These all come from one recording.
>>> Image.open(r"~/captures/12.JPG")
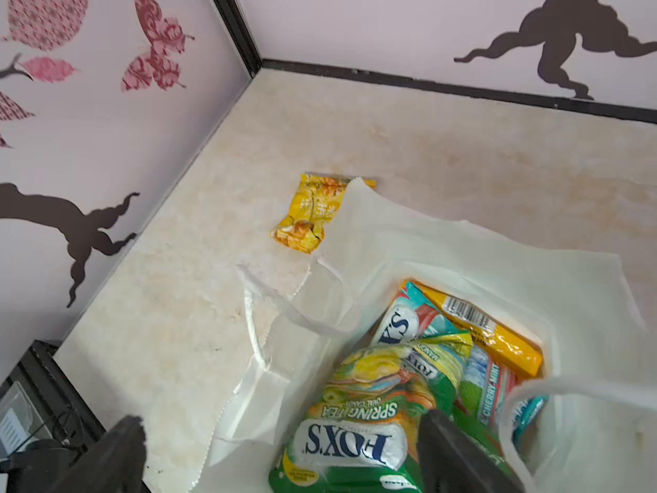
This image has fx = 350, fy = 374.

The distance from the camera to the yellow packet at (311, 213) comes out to 54.4 centimeters.
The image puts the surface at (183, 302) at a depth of 55.9 centimeters.
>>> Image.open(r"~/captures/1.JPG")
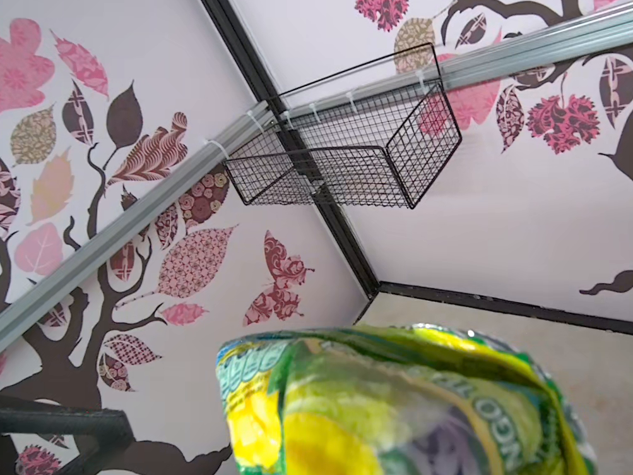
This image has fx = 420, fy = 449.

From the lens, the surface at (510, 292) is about 75.4 centimeters away.
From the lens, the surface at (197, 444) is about 76.9 centimeters away.
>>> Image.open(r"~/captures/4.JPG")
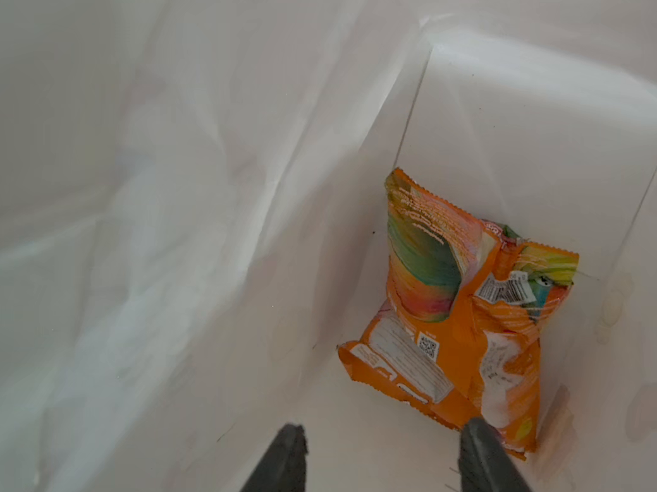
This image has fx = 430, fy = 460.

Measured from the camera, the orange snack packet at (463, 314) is 21.7 centimeters away.
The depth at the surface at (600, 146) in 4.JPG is 21.3 centimeters.
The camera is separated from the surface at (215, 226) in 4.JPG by 14.7 centimeters.
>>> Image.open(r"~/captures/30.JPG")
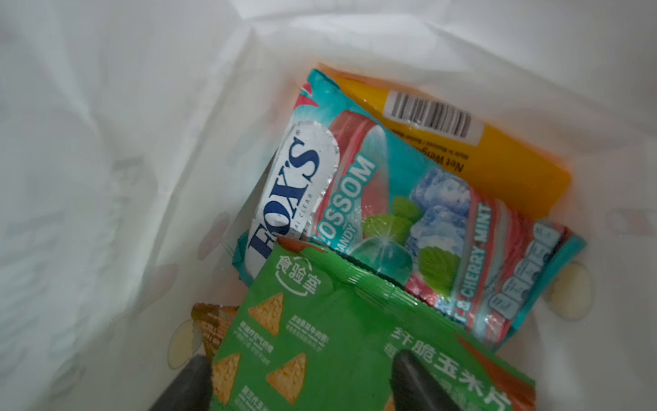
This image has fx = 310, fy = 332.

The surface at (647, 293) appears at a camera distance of 10.5 centimeters.
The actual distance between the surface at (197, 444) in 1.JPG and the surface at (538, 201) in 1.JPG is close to 68.6 centimeters.
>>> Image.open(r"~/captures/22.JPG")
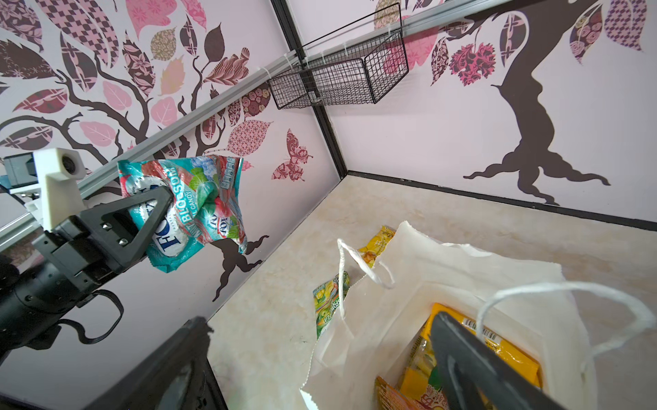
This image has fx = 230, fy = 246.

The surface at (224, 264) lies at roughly 74.2 centimeters from the camera.
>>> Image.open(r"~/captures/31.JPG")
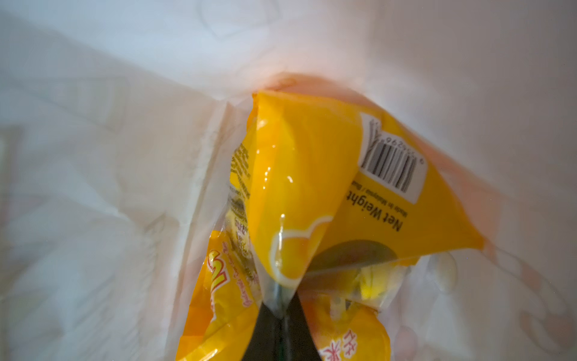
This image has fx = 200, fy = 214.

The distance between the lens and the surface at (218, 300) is 10.3 centimeters.
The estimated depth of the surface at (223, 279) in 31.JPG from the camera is 11.0 centimeters.
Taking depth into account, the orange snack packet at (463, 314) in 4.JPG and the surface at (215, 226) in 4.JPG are 13.4 centimeters apart.
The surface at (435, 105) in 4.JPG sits 24.7 centimeters from the camera.
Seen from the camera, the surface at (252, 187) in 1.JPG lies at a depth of 78.9 centimeters.
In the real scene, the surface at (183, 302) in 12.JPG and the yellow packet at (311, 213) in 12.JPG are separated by 25.4 centimeters, point to point.
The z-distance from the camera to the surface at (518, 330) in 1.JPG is 68.9 centimeters.
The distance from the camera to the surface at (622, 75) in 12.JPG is 52.0 centimeters.
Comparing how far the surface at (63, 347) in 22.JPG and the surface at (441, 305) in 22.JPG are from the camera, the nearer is the surface at (441, 305) in 22.JPG.
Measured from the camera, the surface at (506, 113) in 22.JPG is 50.3 centimeters away.
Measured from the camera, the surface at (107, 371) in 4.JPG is 13.5 centimeters away.
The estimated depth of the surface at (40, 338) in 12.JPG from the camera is 61.9 centimeters.
